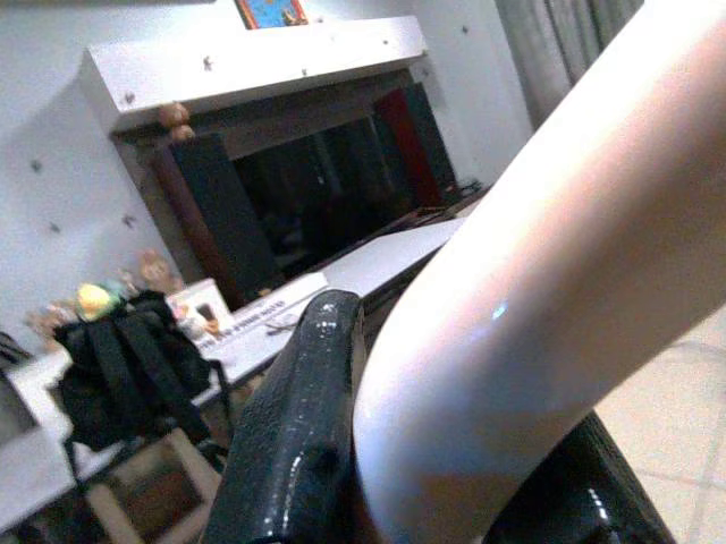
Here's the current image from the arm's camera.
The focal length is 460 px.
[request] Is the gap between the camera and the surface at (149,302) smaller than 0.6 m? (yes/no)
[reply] No
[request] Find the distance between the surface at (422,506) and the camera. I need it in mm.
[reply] 59 mm, roughly.
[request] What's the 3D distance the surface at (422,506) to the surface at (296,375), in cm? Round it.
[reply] Estimated: 2 cm.
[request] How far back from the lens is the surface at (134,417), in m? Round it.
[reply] 0.87 m, roughly.
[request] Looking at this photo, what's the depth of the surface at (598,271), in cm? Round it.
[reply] Roughly 6 cm from the viewpoint.
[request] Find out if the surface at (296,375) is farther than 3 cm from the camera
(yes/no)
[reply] Yes
